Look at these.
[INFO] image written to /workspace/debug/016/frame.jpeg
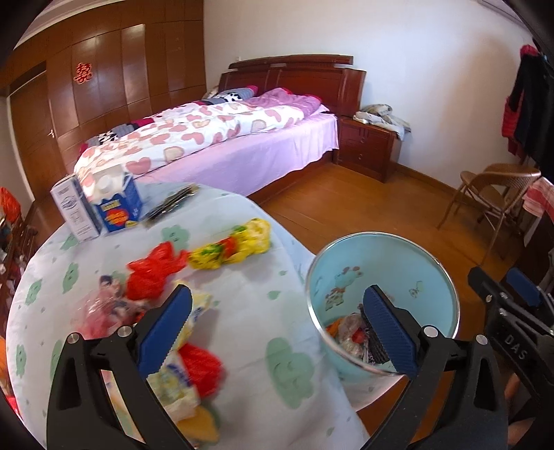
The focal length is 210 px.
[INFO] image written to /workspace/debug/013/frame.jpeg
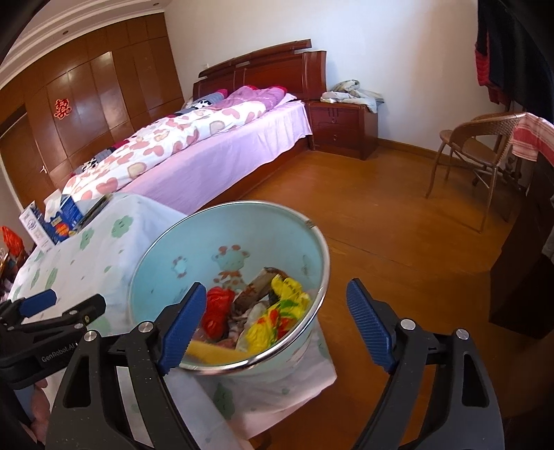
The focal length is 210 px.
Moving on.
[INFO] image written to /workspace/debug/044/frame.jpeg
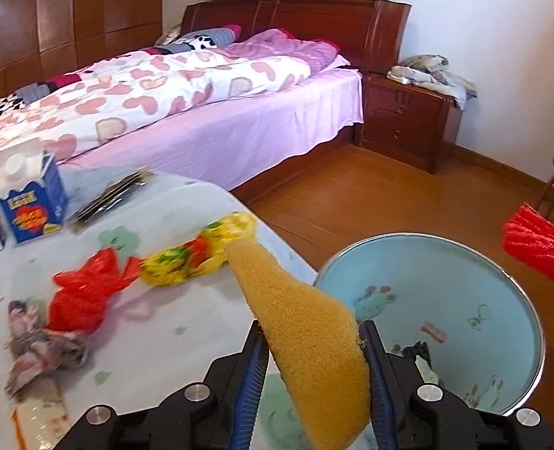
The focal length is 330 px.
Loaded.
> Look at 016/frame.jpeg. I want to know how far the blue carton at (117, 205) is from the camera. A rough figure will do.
296 mm
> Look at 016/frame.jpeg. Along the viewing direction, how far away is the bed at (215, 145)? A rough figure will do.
1061 mm
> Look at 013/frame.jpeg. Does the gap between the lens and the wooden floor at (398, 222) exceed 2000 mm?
No
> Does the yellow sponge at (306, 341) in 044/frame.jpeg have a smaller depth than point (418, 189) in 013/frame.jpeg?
Yes
